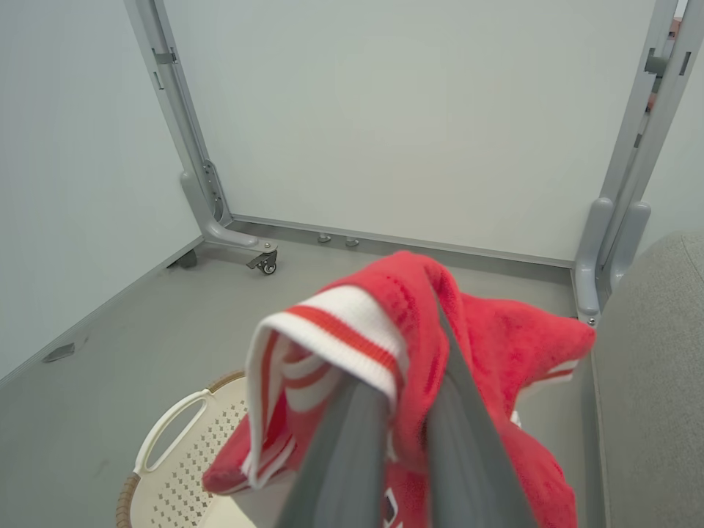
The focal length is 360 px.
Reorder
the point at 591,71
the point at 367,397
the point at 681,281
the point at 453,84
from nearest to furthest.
the point at 367,397 < the point at 681,281 < the point at 591,71 < the point at 453,84

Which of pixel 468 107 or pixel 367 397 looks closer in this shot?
pixel 367 397

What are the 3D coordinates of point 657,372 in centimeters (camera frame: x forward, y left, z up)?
(30.9, -29.1, -10.5)

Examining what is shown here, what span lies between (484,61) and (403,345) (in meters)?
0.703

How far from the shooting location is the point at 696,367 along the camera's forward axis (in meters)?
0.269

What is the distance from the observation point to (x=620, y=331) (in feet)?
1.353

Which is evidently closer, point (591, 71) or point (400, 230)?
point (591, 71)

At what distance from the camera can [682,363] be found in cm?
28.5

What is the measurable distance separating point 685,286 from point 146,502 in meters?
0.624

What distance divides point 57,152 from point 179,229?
0.299 metres

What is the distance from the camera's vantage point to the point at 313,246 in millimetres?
1064

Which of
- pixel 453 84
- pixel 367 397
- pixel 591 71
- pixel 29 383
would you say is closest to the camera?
pixel 367 397

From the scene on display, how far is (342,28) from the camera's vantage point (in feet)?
2.268

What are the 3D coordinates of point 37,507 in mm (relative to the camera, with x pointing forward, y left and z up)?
(548, 460, -356)

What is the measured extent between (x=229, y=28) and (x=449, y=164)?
0.550 meters

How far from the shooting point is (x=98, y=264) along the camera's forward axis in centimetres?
75.8

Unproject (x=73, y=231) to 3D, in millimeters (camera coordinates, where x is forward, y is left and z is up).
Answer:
(705, 509, 60)

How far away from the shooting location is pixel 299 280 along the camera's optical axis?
0.936 metres

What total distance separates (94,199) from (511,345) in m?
0.834

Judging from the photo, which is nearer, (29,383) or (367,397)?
(367,397)

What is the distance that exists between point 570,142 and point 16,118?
3.070 feet

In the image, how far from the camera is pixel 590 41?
21.25 inches

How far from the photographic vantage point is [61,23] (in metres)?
0.618
